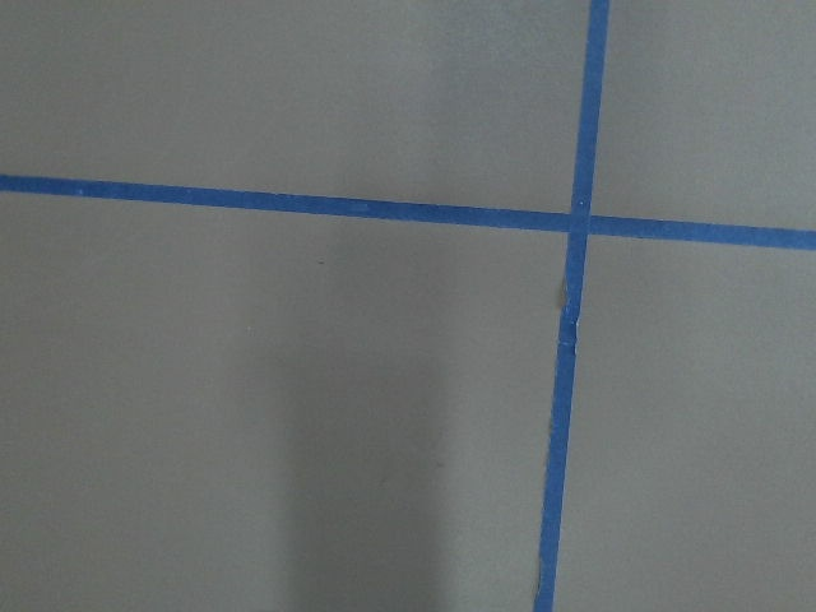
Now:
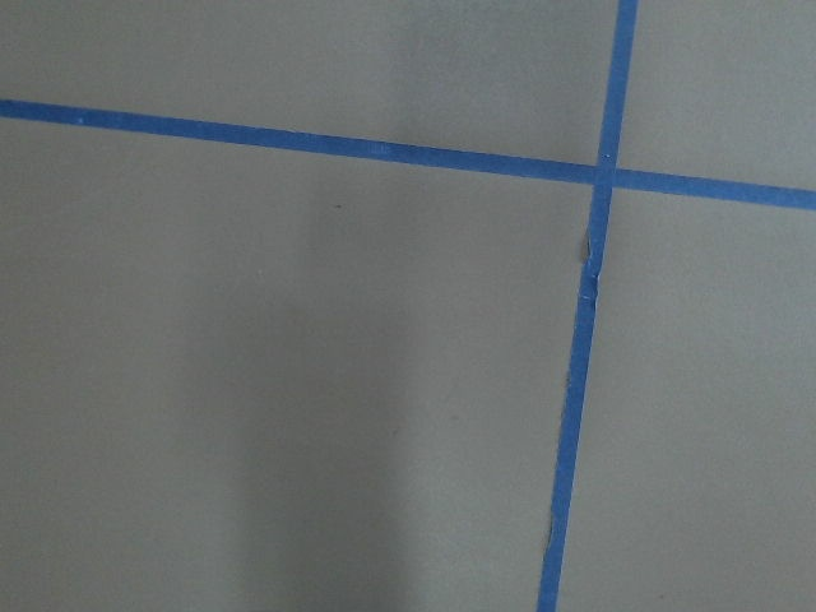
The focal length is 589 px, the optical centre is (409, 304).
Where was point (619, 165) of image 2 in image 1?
[592, 212]
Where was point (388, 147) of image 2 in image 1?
[366, 204]
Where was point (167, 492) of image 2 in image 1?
[170, 541]
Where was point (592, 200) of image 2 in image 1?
[568, 248]
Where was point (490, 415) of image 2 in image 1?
[475, 461]
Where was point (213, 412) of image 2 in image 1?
[210, 463]
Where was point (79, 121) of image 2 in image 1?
[79, 193]
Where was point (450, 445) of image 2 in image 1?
[438, 492]
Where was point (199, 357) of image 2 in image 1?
[196, 411]
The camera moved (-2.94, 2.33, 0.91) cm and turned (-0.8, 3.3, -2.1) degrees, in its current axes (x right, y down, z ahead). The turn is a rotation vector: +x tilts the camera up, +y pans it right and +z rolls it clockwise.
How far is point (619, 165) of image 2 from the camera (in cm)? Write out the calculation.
Same point in image 1: (592, 212)
Lens distortion: small
With the camera's turn undone = (592, 212) rotated by (0.8, -3.3, 2.1) degrees = (559, 211)
Disparity in x = 559 − 619 = -60 px
Pixels from centre = 559 − 409 = 150 px
Depth = (focal length × move right − pixels from centre × move ahead) ÷ disparity = (589 × (-2.94) − 150 × 0.91) ÷ (-60) = (-1731.66 − 136.5) ÷ (-60) = -1868.16 ÷ (-60) = 31.1 cm
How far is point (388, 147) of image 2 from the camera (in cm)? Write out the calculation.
Same point in image 1: (366, 204)
Lens distortion: small
With the camera's turn undone = (366, 204) rotated by (0.8, -3.3, 2.1) degrees = (335, 193)
Disparity in x = 335 − 388 = -53 px
Pixels from centre = 335 − 409 = -74 px
Depth = (focal length × move right − pixels from centre × move ahead) ÷ disparity = (589 × (-2.94) − (-74) × 0.91) ÷ (-53) = (-1731.66 − (-67.34)) ÷ (-53) = -1664.32 ÷ (-53) = 31.4 cm
